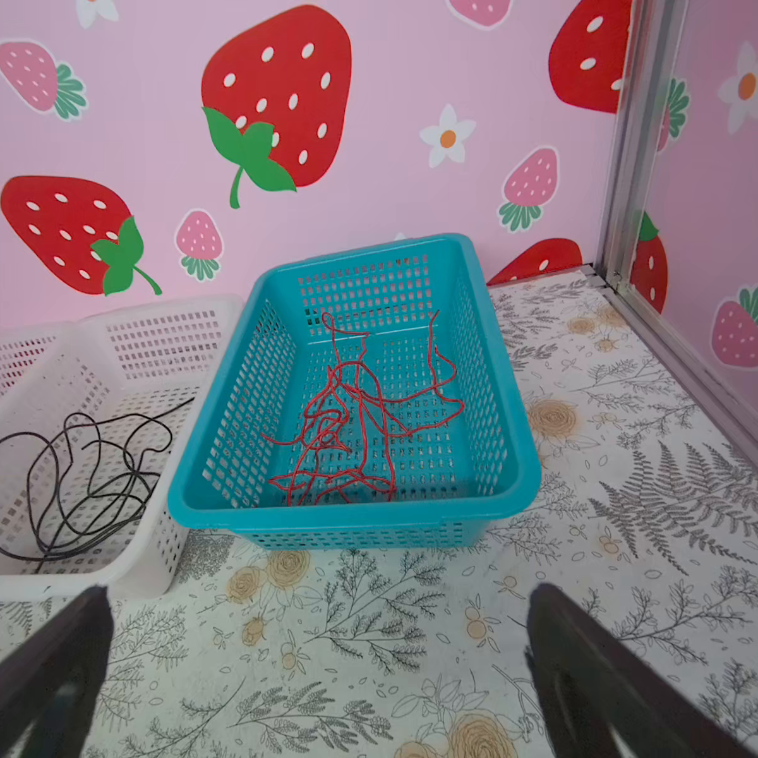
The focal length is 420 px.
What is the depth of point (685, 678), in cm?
25.4
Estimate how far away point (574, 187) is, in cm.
53.5
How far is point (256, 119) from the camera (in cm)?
50.4
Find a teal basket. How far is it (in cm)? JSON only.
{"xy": [468, 472], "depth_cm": 38.1}
